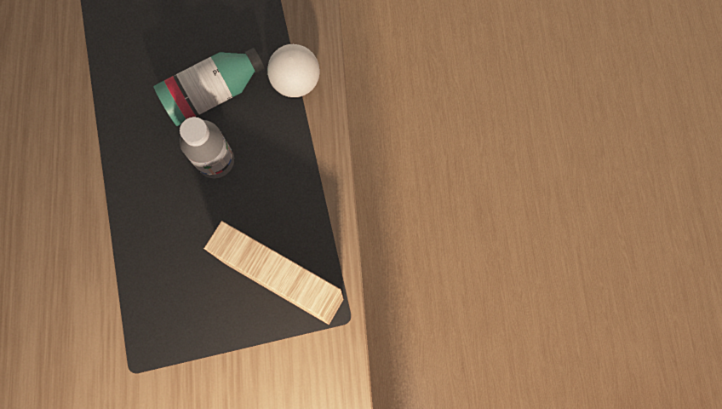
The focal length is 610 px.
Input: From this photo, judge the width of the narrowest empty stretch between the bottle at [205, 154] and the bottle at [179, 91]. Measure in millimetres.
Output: about 31 millimetres
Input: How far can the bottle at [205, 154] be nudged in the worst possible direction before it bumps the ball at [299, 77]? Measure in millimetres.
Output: about 91 millimetres
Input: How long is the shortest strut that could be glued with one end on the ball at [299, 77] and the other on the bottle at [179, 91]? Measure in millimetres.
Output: about 7 millimetres
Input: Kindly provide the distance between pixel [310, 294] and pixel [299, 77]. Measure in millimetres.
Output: about 279 millimetres
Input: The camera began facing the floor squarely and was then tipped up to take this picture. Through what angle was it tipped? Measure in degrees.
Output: about 15°
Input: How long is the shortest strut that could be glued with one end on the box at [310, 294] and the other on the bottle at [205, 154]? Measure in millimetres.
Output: about 88 millimetres
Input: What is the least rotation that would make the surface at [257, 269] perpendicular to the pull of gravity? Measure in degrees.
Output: about 0°
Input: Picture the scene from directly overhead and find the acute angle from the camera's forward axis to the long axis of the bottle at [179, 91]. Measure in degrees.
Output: about 60°
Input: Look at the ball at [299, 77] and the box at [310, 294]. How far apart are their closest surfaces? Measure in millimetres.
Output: about 191 millimetres
